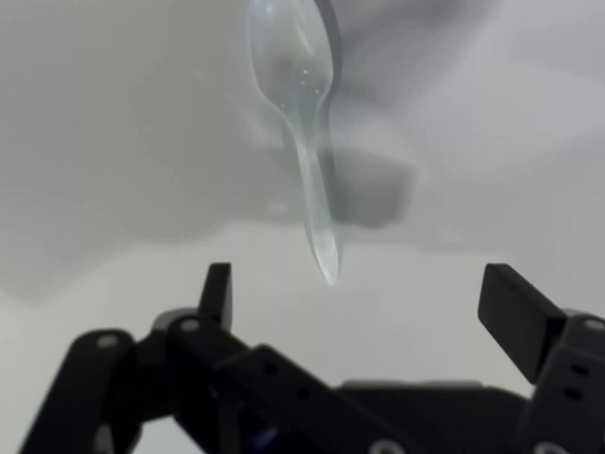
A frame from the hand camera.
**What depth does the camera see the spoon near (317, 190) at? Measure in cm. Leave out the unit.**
22.6

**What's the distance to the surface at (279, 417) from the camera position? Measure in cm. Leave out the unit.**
8.0

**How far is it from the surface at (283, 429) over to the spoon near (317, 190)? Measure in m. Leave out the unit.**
0.155

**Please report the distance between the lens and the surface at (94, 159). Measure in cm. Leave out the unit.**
21.5

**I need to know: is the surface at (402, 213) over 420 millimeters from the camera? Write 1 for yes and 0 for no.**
0

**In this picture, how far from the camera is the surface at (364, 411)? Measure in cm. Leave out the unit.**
7.9

